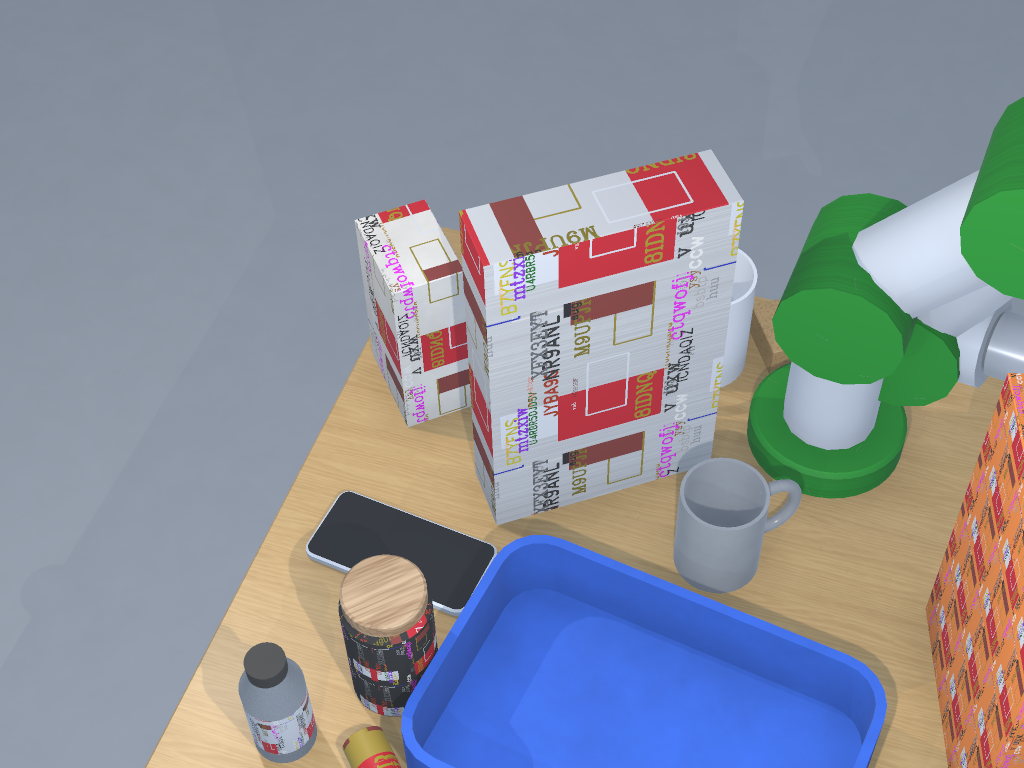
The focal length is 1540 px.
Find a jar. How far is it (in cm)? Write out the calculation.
Location: (387, 630)
Endpoints: (345, 644), (434, 626)
Apparent size = √((434 − 345)² + (644 − 626)²) = 91 px
Real size ≈ 6.6 cm
Depth = focal length × real size / apparent size = 1540 × 6.6 / 91 = 111.7 cm
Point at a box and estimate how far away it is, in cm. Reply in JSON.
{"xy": [415, 311], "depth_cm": 126.2}
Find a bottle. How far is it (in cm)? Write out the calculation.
Location: (277, 704)
Endpoints: (244, 711), (308, 693)
Apparent size = √((308 − 244)² + (711 − 693)²) = 66 px
Real size ≈ 4.7 cm
Depth = focal length × real size / apparent size = 1540 × 4.7 / 66 = 109.7 cm
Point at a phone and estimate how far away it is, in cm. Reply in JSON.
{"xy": [404, 536], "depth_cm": 128.4}
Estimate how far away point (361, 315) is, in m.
2.333
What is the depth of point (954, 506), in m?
1.302
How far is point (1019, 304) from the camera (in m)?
2.319
